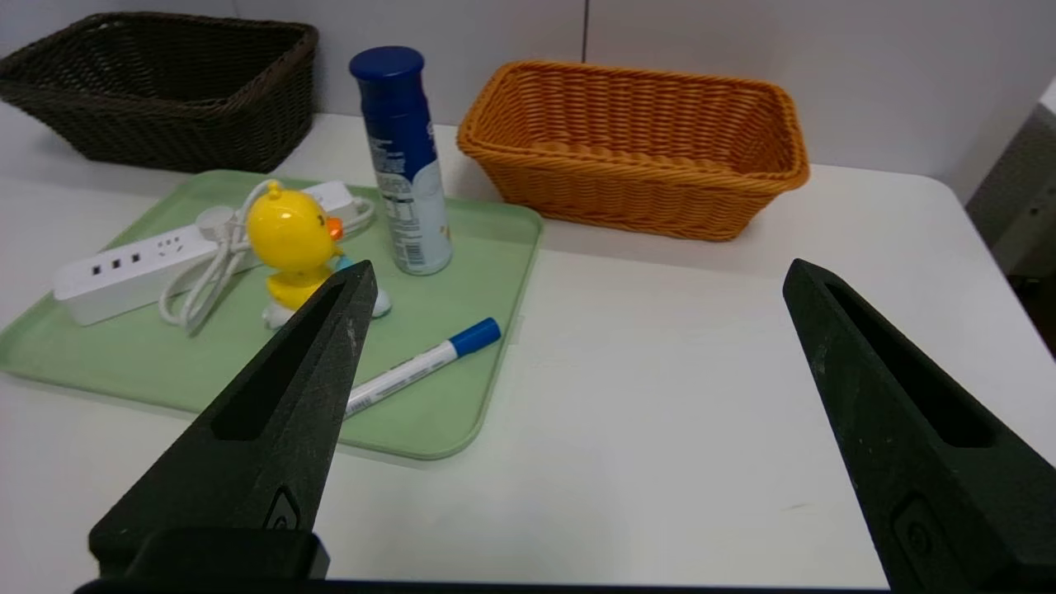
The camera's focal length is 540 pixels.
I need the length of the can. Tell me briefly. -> around 175 mm
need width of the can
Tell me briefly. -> Approximately 46 mm.
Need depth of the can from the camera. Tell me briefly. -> Roughly 340 mm.
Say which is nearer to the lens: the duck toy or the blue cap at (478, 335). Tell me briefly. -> The duck toy is nearer.
